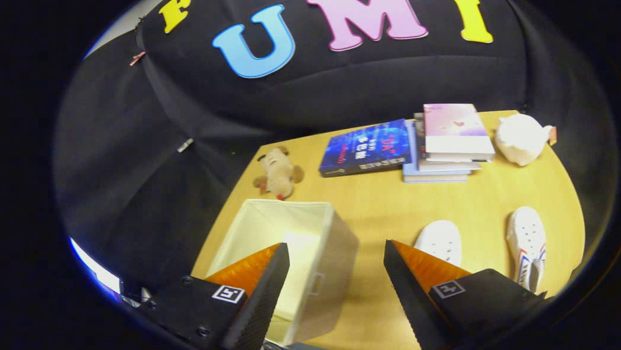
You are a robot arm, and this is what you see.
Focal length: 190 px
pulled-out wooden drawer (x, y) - not in frame
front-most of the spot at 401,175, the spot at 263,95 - the spot at 401,175
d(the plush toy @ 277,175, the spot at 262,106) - 443 mm
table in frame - yes
